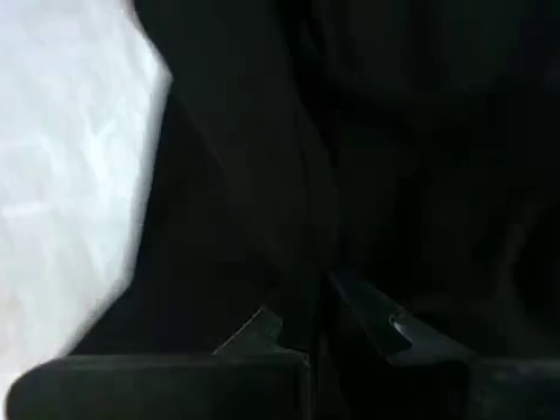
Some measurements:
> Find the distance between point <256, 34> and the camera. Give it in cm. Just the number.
17.1
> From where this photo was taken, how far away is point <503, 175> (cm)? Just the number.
18.5
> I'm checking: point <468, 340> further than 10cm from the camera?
yes
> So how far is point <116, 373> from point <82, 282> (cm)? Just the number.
20.7
